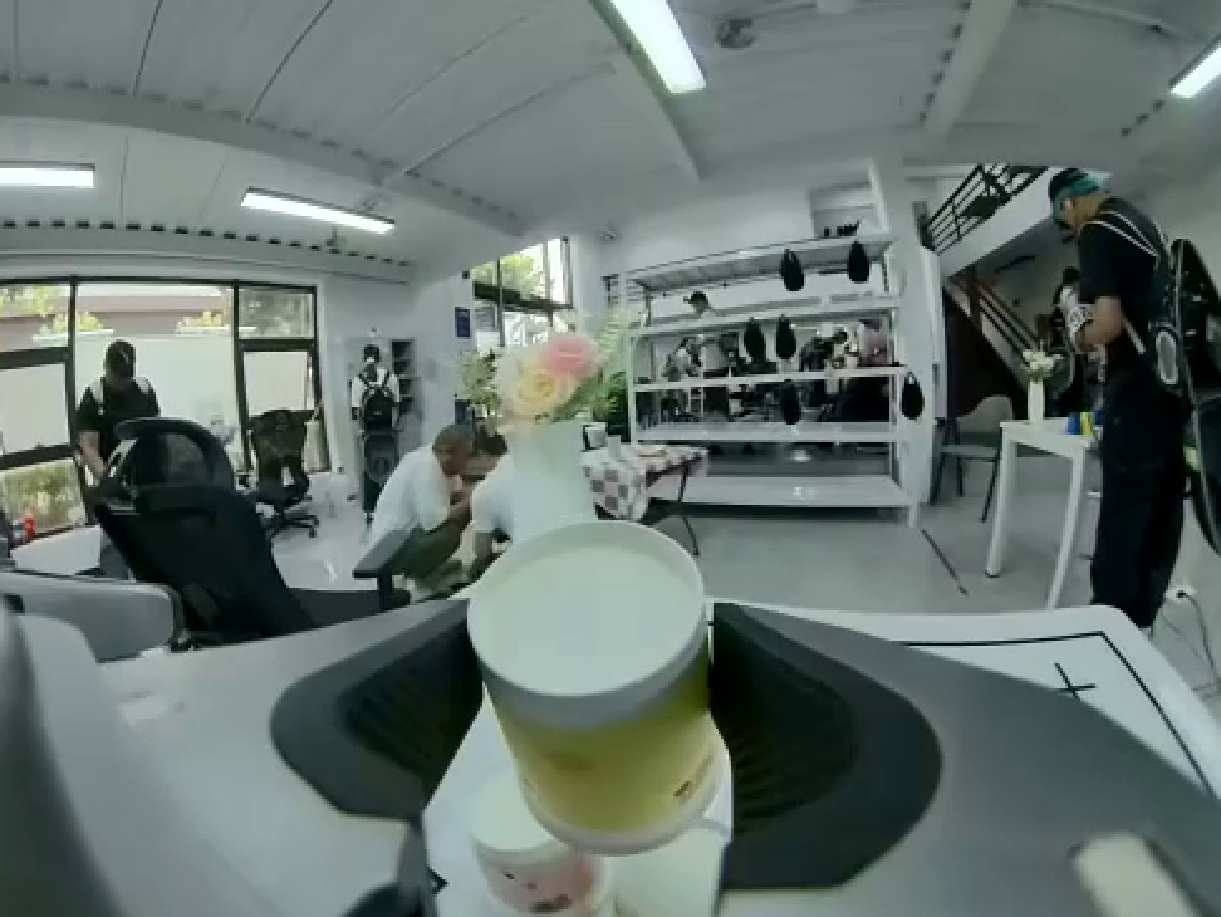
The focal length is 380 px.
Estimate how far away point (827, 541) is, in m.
2.070
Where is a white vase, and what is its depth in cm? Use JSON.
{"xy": [551, 493], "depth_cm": 33.3}
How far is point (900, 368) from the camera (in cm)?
201.0
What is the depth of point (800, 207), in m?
6.459
